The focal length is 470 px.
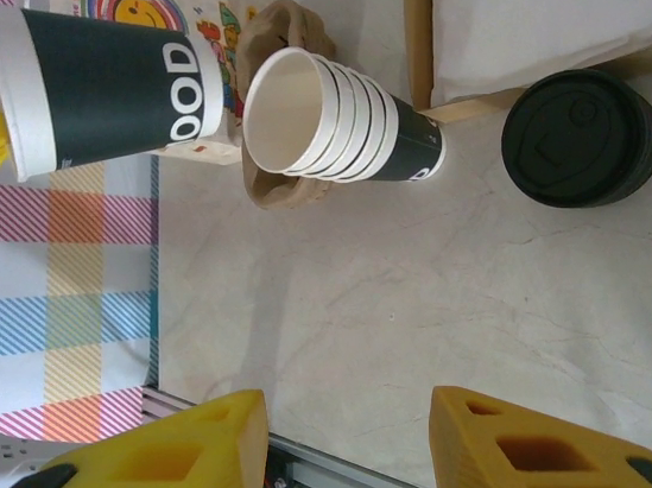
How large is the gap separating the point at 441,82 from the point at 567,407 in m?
0.29

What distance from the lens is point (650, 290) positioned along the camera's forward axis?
1.053 feet

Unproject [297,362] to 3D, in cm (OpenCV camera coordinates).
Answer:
(-3.5, 14.6, 57.8)

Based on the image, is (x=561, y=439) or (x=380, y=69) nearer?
(x=561, y=439)

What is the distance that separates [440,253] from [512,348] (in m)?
0.11

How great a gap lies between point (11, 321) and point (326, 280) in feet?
1.72

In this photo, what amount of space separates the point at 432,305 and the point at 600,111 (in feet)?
0.75

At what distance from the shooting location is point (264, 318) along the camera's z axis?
0.63 meters

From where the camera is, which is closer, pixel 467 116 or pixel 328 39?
pixel 467 116

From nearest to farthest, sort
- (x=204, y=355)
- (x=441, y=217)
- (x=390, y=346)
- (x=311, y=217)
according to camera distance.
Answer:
(x=441, y=217) → (x=390, y=346) → (x=311, y=217) → (x=204, y=355)

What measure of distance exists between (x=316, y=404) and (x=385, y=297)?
0.550 ft

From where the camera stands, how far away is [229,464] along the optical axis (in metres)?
0.07

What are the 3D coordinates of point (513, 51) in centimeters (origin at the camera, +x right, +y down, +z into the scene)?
(14.7, -15.0, 35.6)

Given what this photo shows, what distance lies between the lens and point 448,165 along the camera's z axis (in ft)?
1.43

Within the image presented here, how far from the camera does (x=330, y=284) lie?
540 millimetres

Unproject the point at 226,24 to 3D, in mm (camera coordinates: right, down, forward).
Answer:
(-121, -268, 566)

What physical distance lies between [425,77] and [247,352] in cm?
42.9

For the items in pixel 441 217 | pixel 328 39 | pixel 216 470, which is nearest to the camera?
pixel 216 470

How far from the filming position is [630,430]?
0.33 m

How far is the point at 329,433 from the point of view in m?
0.54

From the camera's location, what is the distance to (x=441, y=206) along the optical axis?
44.1 centimetres

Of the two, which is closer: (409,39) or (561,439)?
(561,439)

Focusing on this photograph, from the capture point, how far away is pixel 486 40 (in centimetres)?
37.3
